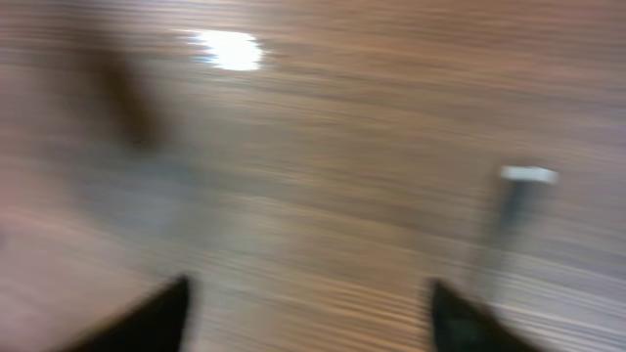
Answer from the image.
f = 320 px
Of point [275, 166] and point [356, 330], the camera is closer to point [275, 166].
In this image, the depth of point [306, 182] is roughly 184 mm.
The camera sees point [374, 299] at a depth of 202 mm.
From the camera's viewpoint, the closer of point [125, 78] and point [155, 326] is point [155, 326].
Seen from the camera, point [483, 290] lies at a depth of 181 mm.
